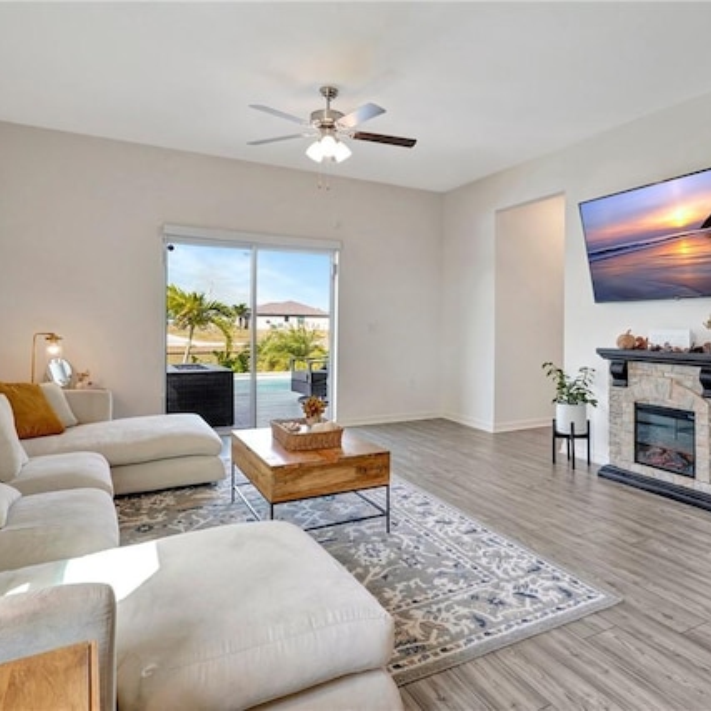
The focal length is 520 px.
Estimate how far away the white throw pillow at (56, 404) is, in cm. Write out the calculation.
Edges: (48, 382), (73, 426)
Actual span ≈ 38.9 cm
Span in the image = sqrt((73 - 48)^2 + (426 - 382)^2) = 51 px
Distance from the camera = focal length * actual span / span in the image = 520 * 38.9 / 51 = 396.6 cm
